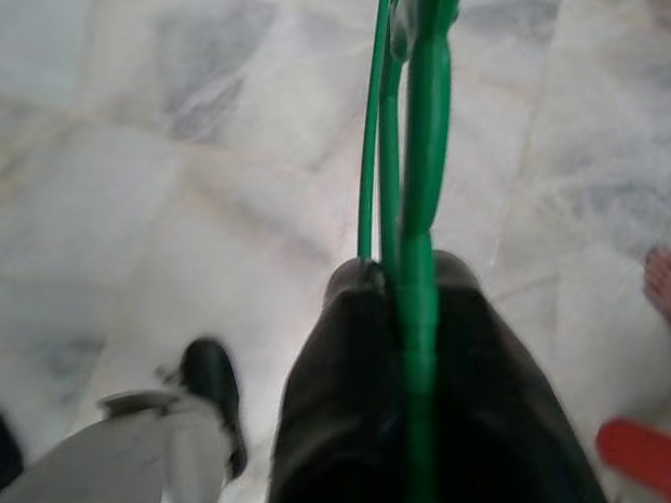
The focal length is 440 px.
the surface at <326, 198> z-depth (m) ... 0.621
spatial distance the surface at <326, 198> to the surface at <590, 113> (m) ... 0.504
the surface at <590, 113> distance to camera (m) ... 0.755
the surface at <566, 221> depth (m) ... 0.688
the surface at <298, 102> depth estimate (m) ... 0.616
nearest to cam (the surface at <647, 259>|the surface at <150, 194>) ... surface at <150, 194>
